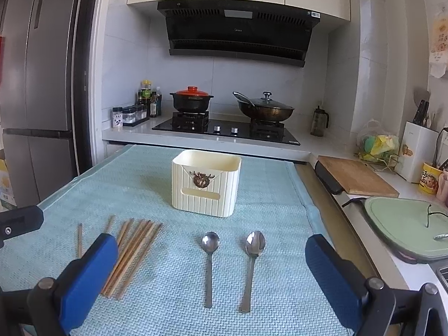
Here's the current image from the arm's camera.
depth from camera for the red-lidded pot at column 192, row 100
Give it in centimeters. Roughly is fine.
120 cm
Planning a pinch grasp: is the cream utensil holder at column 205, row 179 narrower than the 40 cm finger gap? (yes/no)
yes
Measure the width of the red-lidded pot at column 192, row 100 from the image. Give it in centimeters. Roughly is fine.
20 cm
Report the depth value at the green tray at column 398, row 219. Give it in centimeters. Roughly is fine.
42 cm
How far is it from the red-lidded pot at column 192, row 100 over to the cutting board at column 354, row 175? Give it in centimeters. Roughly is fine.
89 cm
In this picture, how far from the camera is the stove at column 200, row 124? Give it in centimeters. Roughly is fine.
124 cm
